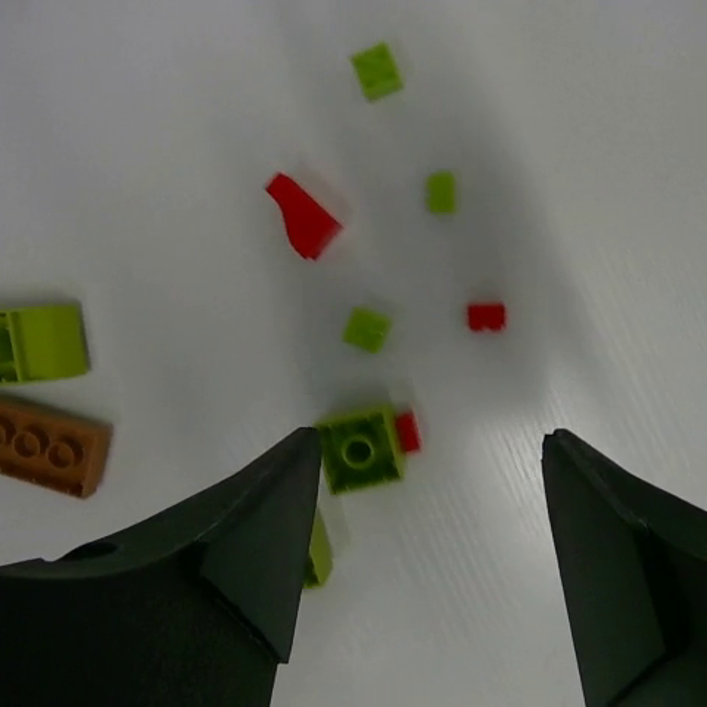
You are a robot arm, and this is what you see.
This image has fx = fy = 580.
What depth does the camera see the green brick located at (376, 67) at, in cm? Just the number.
22.9
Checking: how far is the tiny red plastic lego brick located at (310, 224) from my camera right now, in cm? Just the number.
23.5
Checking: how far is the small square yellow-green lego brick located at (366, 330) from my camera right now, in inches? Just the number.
9.6
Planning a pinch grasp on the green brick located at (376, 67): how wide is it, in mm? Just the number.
16
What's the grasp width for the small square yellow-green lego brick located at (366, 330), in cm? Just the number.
1.7
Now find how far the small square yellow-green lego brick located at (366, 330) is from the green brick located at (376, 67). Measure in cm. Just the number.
10.5
